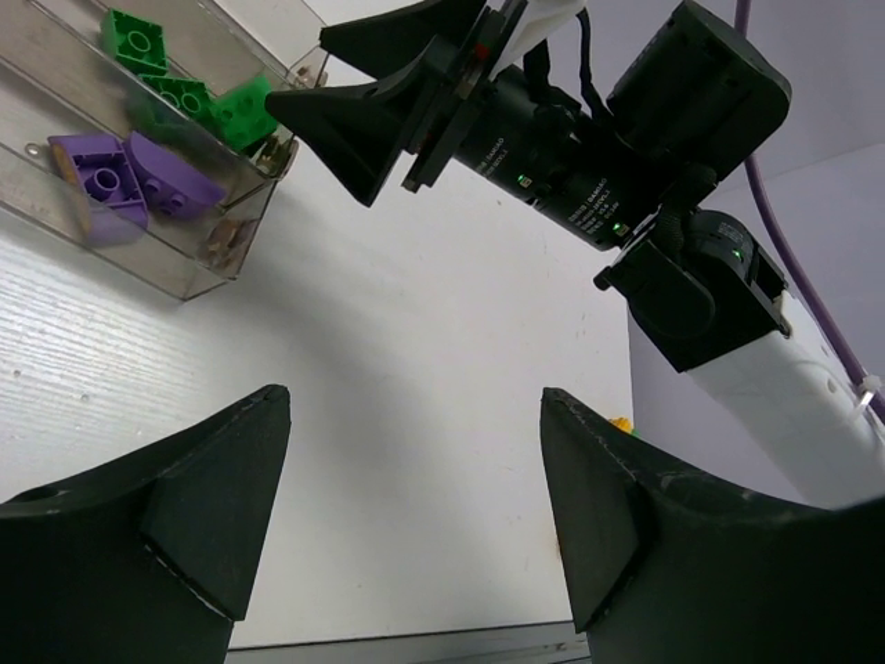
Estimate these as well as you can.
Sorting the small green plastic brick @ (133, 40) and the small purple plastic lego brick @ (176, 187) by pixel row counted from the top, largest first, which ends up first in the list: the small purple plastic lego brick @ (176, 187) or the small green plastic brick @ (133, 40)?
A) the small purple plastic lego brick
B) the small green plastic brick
A
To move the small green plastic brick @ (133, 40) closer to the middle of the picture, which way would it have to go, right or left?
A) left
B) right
B
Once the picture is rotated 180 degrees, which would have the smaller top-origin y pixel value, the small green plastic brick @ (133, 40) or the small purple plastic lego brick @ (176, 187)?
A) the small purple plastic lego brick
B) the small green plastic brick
A
